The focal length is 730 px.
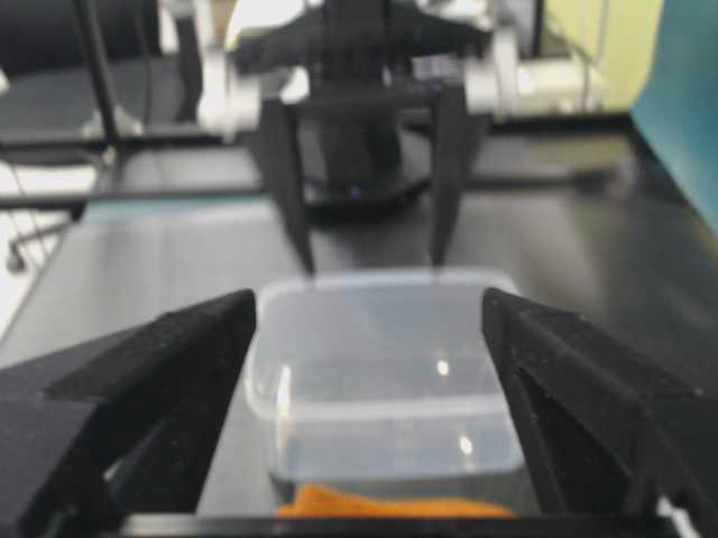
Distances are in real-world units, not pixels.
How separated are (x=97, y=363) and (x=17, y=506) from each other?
27mm

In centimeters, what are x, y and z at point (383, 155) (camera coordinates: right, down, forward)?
(2.8, -12.3, 72.0)

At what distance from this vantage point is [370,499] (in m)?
0.430

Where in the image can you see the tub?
[381,370]

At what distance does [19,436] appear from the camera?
82 mm

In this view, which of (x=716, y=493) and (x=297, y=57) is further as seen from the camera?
(x=297, y=57)

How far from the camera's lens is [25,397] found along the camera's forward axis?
88 mm

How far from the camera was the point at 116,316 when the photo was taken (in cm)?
62.7

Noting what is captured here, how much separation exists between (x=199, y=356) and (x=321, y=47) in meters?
0.222

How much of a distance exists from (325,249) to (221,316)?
528mm

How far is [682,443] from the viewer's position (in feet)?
0.264

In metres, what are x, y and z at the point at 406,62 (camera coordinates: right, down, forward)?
(0.023, -0.096, 0.323)

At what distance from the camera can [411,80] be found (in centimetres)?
32.3

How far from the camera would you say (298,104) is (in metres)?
0.324

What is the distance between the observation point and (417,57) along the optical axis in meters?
0.321

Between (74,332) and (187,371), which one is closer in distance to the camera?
(187,371)

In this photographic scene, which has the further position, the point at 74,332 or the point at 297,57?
the point at 74,332

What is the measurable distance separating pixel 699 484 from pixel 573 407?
35 millimetres
